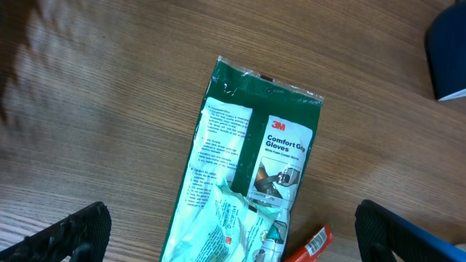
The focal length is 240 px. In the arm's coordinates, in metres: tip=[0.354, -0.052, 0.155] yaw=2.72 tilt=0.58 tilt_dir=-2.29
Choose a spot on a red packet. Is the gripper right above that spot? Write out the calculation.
Red packet: at (319, 242)
Spot straight below the gripper: (204, 177)
Offset right in the image ~ 0.128 m
Offset up in the image ~ -0.072 m
Image right, in the arm's axes = (cos(yaw), sin(yaw)) = (cos(2.72), sin(2.72)) = (-0.912, 0.409)
Image up, in the arm's axes = (-sin(yaw), cos(yaw)) = (-0.409, -0.912)
Move = offset right * image right + offset up * image up = 0.128 * (-0.912, 0.409) + (-0.072) * (-0.409, -0.912) = (-0.087, 0.118) m
New position = tip + move = (0.354, -0.052) + (-0.087, 0.118) = (0.267, 0.066) m
Distance to move = sqrt((-0.087)**2 + 0.118**2) = 0.147 m
Lined up (within 0.02 m)? 0.147 >= 0.02, so no
